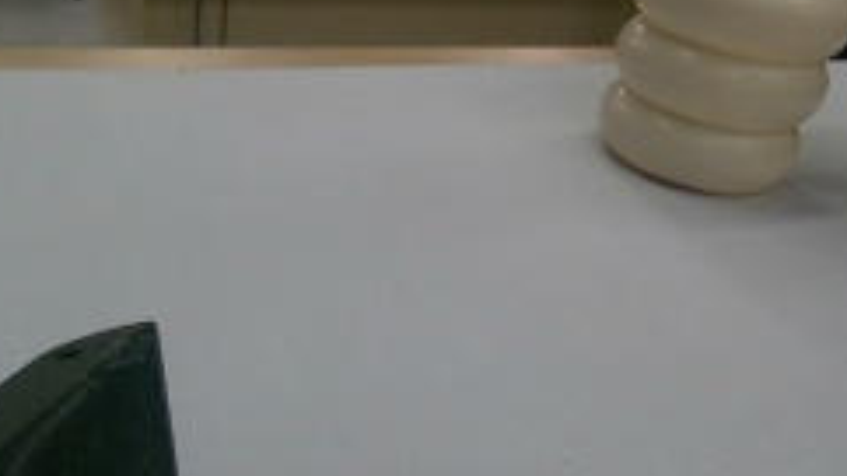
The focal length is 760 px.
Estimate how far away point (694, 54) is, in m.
0.345
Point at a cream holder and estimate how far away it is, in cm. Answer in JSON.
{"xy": [736, 33], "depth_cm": 33.1}
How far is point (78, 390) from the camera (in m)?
0.072
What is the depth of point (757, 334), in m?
0.277
